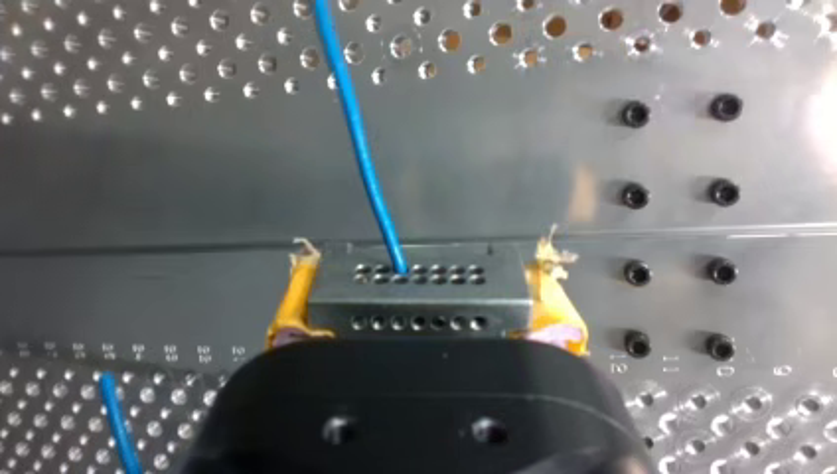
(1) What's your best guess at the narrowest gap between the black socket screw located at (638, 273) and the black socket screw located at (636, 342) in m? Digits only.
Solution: 0.02
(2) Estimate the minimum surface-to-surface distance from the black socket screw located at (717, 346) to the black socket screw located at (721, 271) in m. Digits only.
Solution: 0.02
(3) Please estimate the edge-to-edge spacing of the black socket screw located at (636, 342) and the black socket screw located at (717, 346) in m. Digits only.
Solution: 0.02
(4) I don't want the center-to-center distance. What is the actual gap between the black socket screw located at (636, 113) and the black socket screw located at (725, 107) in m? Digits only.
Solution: 0.02
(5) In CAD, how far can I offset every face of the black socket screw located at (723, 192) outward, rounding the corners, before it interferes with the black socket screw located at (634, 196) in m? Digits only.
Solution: 0.02
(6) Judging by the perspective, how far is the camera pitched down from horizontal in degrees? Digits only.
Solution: 69
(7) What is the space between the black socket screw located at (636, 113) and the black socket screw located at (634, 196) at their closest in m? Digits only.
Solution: 0.02
